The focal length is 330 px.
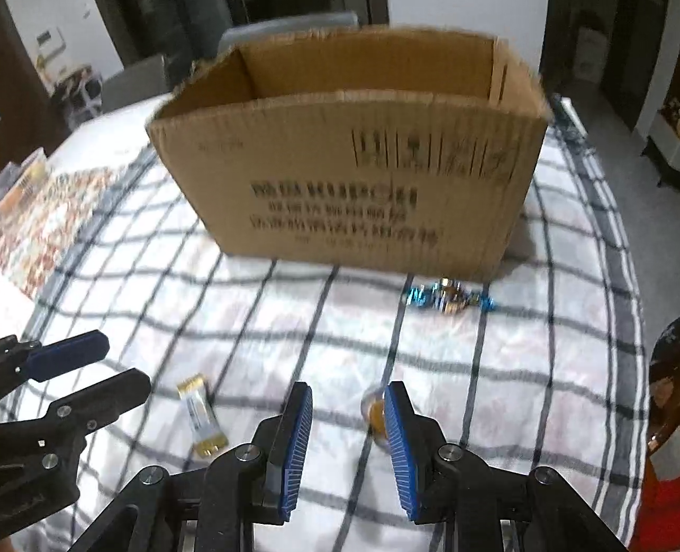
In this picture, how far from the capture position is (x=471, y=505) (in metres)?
0.055

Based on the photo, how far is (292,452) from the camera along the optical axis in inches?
3.12

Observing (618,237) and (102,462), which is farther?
(618,237)

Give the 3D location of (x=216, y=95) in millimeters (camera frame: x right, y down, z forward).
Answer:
(-105, -156, 235)

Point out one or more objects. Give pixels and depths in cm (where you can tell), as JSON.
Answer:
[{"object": "blue foil candy", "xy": [449, 296], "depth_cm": 22.6}, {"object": "orange wrapped candy", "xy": [375, 410]}, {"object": "open cardboard box", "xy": [359, 172], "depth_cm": 17.3}, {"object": "floral mat", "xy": [51, 225]}]

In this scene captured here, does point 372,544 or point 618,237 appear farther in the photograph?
point 618,237

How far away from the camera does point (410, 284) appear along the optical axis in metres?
0.249

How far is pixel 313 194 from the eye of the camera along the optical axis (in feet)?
0.645

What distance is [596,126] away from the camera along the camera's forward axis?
1601mm

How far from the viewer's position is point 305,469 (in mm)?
183

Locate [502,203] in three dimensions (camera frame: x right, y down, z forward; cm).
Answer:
(9.0, -4.2, 16.3)

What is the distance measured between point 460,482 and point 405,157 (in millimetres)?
144

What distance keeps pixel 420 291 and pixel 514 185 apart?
107 mm

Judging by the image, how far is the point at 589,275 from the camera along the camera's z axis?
22.7cm

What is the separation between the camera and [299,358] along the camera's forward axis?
229 mm

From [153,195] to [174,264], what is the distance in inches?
6.23

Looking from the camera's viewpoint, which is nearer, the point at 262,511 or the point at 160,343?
the point at 262,511

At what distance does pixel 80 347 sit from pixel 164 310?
139 mm
